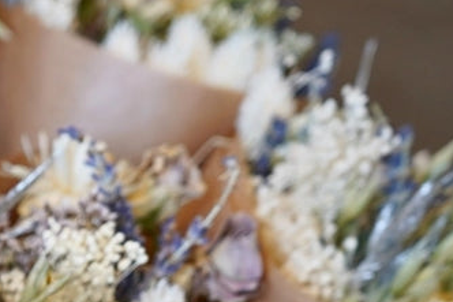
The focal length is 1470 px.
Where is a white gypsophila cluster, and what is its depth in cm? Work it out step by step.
Pixel: (322, 187)
Endpoints: (298, 280), (349, 86)
Size in the image = √((349 - 298)² + (280 - 86)²) = 201 px
True size ≈ 8.3 cm
Depth = focal length × true size / size in the image = 1470 × 8.3 / 201 = 60.7 cm
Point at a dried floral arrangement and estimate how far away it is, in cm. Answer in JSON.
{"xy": [109, 275], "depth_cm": 52.5}
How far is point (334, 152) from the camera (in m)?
0.606
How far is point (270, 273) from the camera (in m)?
0.559
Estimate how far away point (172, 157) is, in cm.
59.5
